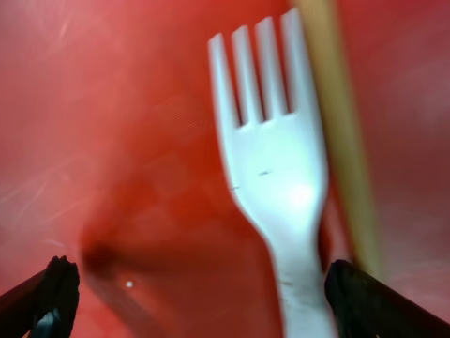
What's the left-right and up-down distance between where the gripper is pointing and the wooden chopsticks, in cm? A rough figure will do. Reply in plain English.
The planar move that aligns the end effector with the wooden chopsticks is 4 cm right and 5 cm up.
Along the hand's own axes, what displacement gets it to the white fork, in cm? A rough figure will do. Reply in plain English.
To bring the fingertips to the white fork, the gripper must move 2 cm right, 3 cm up and 0 cm forward.
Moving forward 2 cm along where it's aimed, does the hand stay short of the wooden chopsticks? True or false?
false
